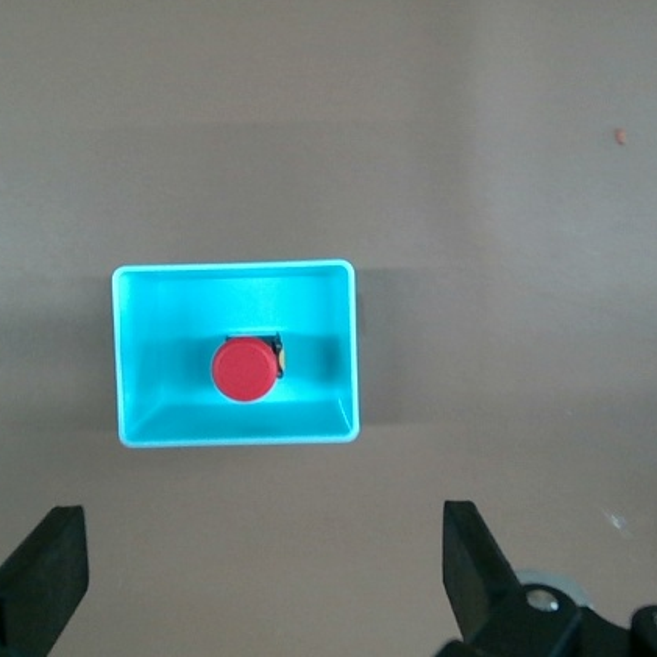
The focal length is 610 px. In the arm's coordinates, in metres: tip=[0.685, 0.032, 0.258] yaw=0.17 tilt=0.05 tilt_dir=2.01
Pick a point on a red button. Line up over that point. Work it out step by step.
Red button: pixel (244, 367)
Spot straight below the gripper: (298, 362)
Error right in the picture ~ -0.029 m
Error up in the picture ~ 0.010 m
Picture right, in the arm's axes = (cos(yaw), sin(yaw)) = (cos(0.17), sin(0.17)) = (0.986, 0.169)
Picture up, in the arm's axes = (-sin(yaw), cos(yaw)) = (-0.169, 0.986)
Move = error right * picture right + error up * picture up = -0.029 * (0.986, 0.169) + 0.010 * (-0.169, 0.986) = (-0.030, 0.005) m
Target = tip + move = (0.685, 0.032) + (-0.030, 0.005) = (0.655, 0.037) m
Distance to move = sqrt((-0.030)**2 + 0.005**2) = 0.030 m
Lined up before moving (within 0.02 m)? 0.030 >= 0.02, so no
